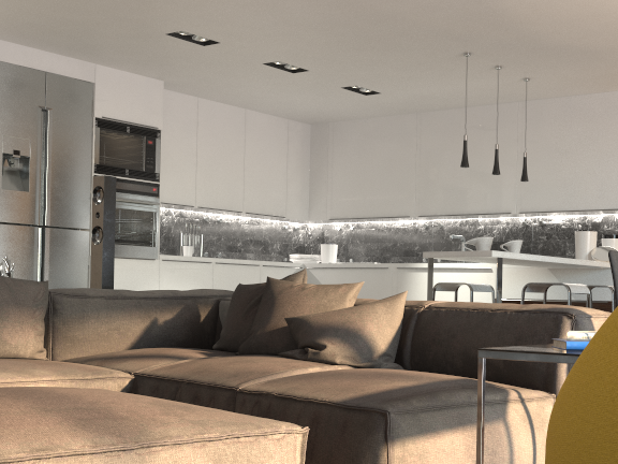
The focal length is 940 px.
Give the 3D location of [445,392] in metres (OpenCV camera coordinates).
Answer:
(0.40, 0.48, 2.76)

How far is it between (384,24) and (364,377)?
12.8ft

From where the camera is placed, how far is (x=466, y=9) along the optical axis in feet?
19.5

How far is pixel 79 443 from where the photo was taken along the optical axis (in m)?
1.93

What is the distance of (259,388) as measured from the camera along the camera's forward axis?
120 inches

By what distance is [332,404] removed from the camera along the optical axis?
2.70 m

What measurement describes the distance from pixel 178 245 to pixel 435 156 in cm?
262

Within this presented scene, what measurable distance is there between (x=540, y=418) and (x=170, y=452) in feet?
4.57

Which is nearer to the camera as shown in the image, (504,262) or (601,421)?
(601,421)

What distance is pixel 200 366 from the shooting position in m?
3.49

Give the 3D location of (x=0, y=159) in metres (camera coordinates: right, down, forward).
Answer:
(-2.24, -0.52, 7.33)

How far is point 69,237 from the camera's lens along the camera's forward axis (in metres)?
7.73

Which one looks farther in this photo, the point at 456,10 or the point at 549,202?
the point at 549,202

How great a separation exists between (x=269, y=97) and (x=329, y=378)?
6.20 meters

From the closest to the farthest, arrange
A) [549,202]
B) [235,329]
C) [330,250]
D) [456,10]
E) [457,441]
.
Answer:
[457,441] → [235,329] → [456,10] → [549,202] → [330,250]

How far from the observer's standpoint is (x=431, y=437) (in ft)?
8.65

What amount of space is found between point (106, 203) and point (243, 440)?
3.04 metres

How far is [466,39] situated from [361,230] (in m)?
3.81

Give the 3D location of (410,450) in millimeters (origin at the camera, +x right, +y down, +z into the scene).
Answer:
(278, 605, 2577)

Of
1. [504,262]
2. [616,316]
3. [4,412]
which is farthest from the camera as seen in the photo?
[504,262]

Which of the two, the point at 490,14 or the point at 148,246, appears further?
the point at 148,246

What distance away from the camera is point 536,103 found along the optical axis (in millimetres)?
8470

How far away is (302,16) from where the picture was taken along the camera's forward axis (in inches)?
249
